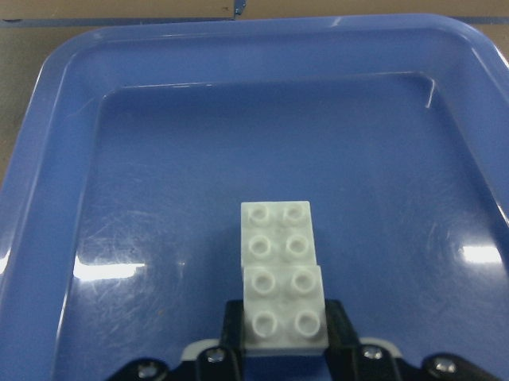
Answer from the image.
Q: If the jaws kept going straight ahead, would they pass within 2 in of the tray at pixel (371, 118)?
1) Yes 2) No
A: 2)
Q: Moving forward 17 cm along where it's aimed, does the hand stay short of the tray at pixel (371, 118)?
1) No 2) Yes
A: 1)
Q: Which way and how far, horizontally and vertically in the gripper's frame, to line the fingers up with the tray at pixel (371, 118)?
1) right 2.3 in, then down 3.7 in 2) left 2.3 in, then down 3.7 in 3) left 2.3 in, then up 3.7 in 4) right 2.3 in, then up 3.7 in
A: 4)
